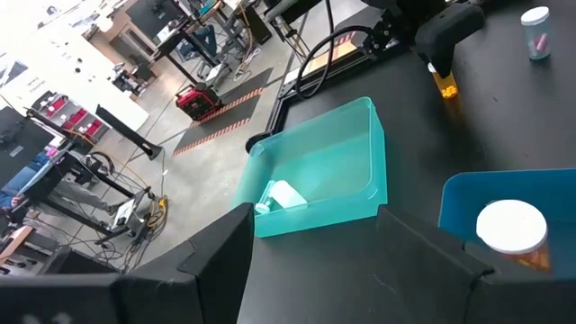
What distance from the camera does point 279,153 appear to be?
1.913 feet

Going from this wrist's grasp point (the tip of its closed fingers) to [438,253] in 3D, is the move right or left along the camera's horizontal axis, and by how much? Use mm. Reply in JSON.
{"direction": "right", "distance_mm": 25}

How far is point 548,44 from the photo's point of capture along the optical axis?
38.1cm

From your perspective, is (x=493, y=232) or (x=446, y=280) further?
(x=493, y=232)

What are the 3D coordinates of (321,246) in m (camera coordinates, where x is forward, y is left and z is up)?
(0.417, -0.045, -0.117)

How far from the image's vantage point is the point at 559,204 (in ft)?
0.847

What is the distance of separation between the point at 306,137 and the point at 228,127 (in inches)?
108.24

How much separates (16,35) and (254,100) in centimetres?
360.0

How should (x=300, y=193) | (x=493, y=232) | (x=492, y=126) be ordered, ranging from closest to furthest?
1. (x=493, y=232)
2. (x=492, y=126)
3. (x=300, y=193)

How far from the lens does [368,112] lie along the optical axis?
47.0 cm

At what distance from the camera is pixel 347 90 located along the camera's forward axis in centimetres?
62.7

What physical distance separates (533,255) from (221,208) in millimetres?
2205

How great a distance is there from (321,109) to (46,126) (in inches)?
129.44

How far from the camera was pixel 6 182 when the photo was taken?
2.231 m

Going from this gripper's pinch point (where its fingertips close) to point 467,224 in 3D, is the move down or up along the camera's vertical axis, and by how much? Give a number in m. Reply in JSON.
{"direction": "down", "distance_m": 0.044}

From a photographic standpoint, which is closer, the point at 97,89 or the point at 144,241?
the point at 144,241

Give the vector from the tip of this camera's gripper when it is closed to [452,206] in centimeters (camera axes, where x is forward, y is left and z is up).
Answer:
(17.9, -15.1, -2.3)

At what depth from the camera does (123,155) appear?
15.473 feet

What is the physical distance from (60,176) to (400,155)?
3089 mm

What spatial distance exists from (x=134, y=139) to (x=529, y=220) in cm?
445.7

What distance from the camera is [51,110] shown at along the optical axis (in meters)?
4.343

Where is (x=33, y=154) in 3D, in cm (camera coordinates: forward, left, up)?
(244.8, 218.2, 8.7)

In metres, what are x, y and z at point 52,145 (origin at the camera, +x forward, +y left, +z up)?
(2.767, 2.284, 0.185)

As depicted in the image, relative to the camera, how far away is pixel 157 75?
18.687ft

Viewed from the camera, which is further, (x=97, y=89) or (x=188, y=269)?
(x=97, y=89)

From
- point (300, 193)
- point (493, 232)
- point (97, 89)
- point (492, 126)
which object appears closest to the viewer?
point (493, 232)

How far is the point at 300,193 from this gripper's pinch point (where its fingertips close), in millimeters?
403
